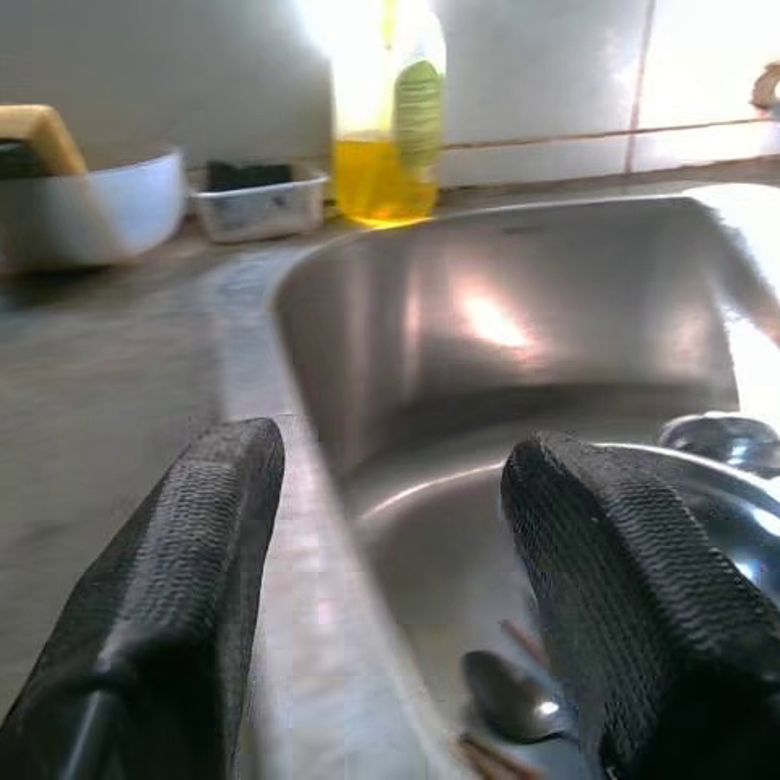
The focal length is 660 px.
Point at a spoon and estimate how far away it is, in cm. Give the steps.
Position in the image: (515, 706)
Edge pixels: (486, 721), (530, 677)
Apparent span = sqrt((530 - 486)^2 + (721 - 677)^2) = 62 px
Real span: about 3.3 cm
Distance from the camera = focal length * real span / apparent span = 660 * 3.3 / 62 = 35.1 cm
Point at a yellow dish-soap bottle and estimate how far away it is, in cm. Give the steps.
Position in the image: (389, 52)
Edge pixels: (335, 112), (441, 112)
Apparent span = 441 - 335 = 106 px
Real span: about 6.7 cm
Distance from the camera = focal length * real span / apparent span = 660 * 6.7 / 106 = 41.7 cm
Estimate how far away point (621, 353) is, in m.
0.522
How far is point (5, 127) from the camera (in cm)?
31.9
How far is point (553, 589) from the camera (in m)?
0.081
